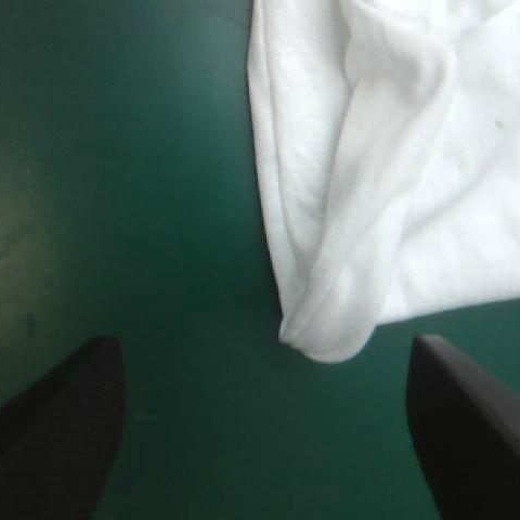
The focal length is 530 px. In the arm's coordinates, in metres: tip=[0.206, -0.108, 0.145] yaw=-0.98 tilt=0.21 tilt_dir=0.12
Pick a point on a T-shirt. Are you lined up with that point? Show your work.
T-shirt: pixel (324, 338)
Spot straight below the gripper: (250, 292)
Offset right in the picture ≈ 0.022 m
Offset up in the picture ≈ -0.010 m
Picture right, in the arm's axes = (cos(yaw), sin(yaw)) = (cos(-0.98), sin(-0.98)) = (0.557, -0.830)
Picture up, in the arm's axes = (-sin(yaw), cos(yaw)) = (0.830, 0.557)
Move = offset right × picture right + offset up × picture up = 0.022 × (0.557, -0.830) + (-0.010) × (0.830, 0.557) = (0.004, -0.024) m
Goal = tip + move = (0.206, -0.108) + (0.004, -0.024) = (0.210, -0.132) m
Distance to move = √(0.004² + (-0.024)²) = 0.024 m
Lined up (within 0.02 m)? 0.024 ≥ 0.02, so no
